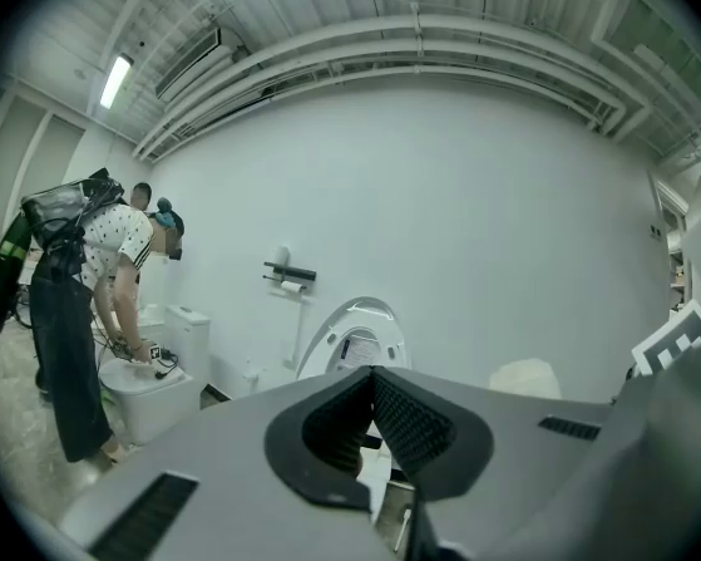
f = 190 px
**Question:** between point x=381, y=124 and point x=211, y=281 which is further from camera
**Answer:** point x=211, y=281

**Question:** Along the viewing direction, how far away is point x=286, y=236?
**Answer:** approx. 1.100 metres

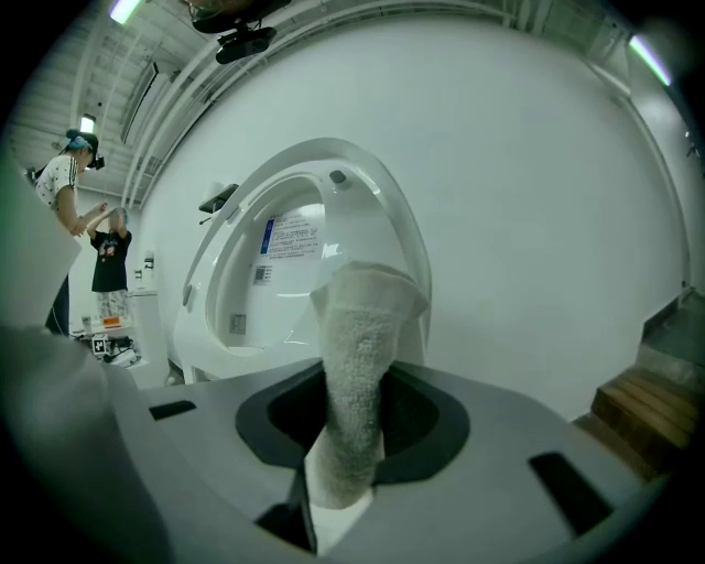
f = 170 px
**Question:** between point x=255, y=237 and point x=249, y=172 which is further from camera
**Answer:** point x=249, y=172

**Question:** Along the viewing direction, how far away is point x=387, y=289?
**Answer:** approx. 0.094 metres

